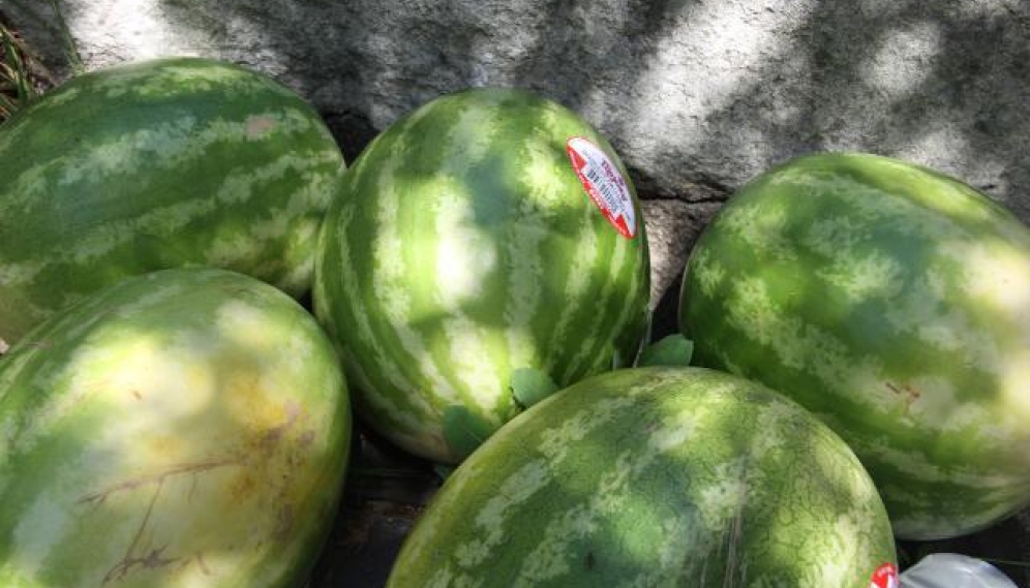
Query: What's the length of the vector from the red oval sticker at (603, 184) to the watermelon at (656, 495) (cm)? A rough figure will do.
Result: 29
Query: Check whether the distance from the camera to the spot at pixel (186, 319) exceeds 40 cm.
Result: yep
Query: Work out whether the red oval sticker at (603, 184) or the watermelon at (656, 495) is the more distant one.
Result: red oval sticker
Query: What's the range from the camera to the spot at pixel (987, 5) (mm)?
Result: 1085
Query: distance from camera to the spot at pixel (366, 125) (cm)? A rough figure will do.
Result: 124
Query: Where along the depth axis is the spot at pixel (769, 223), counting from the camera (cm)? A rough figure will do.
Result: 105
